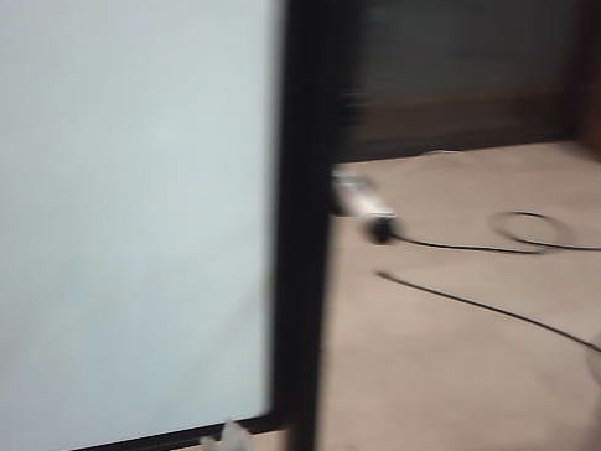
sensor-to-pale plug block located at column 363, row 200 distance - 0.30 metres
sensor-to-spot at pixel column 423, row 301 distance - 1.66 metres
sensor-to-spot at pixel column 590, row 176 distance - 2.46 metres
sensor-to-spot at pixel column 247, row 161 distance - 0.30 metres
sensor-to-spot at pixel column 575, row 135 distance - 2.75 metres
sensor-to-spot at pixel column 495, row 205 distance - 2.24 metres
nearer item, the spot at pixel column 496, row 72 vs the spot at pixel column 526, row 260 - The spot at pixel column 526, row 260
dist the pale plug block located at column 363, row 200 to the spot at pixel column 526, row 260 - 1.72 metres
